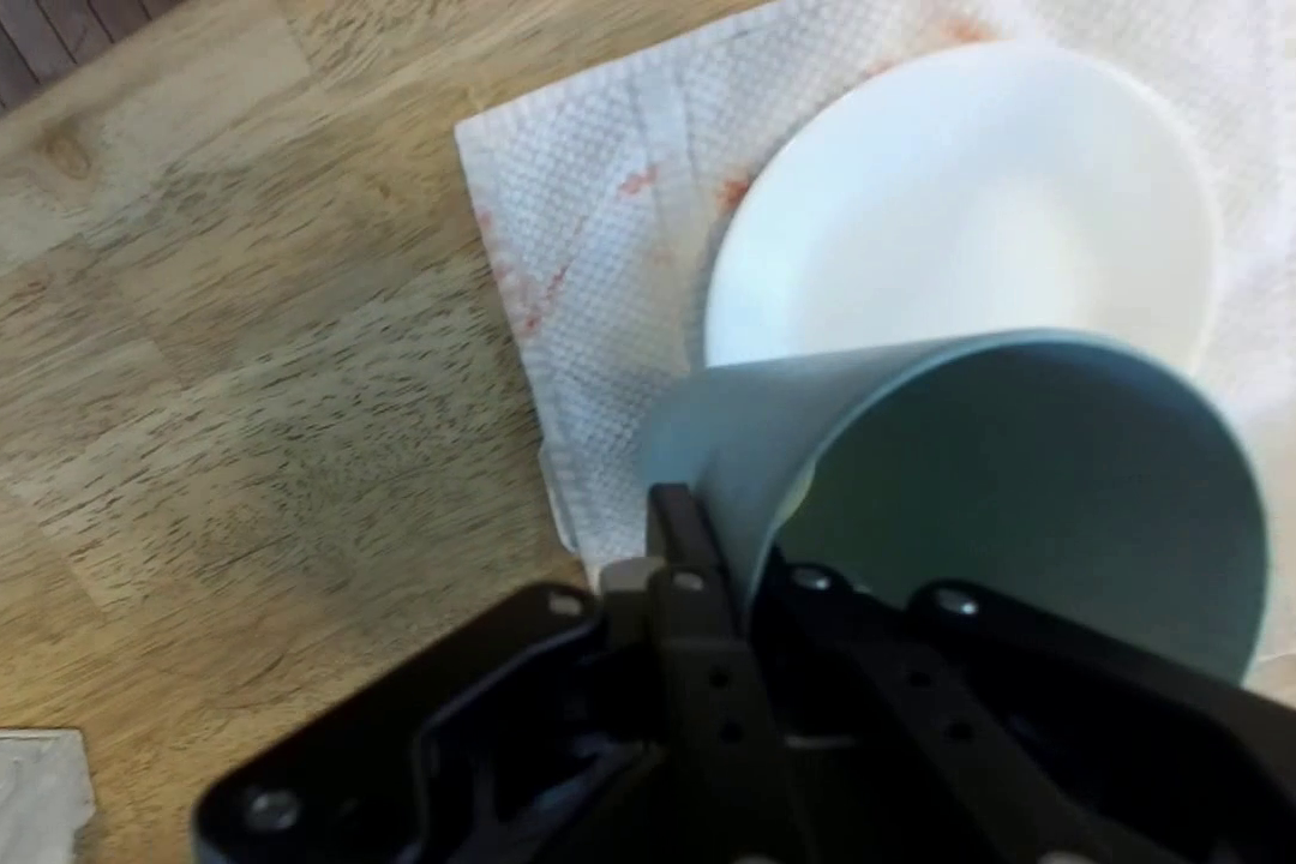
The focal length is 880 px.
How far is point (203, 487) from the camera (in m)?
0.35
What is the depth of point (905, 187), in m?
0.30
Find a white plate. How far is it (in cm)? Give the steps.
Location: (982, 202)
Edges: (742, 203), (1213, 205)
Size in pixels = √((1213 − 742)² + (205 − 203)²) = 471 px
Real size ≈ 16.4 cm
Distance from the camera = focal length × real size / size in pixels = 880 × 16.4 / 471 = 30.6 cm
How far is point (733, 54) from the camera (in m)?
0.29
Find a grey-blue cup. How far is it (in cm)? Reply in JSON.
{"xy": [1002, 460], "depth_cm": 18.6}
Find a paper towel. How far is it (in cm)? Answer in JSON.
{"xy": [613, 163], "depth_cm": 30.1}
